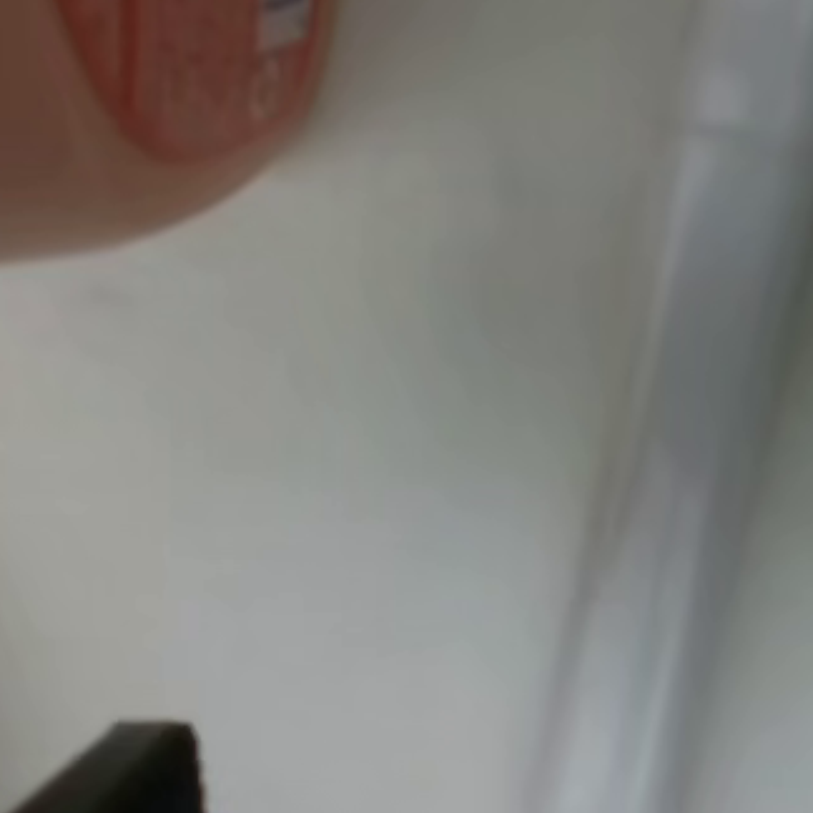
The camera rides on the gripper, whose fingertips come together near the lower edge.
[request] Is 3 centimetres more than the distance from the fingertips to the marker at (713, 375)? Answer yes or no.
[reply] no
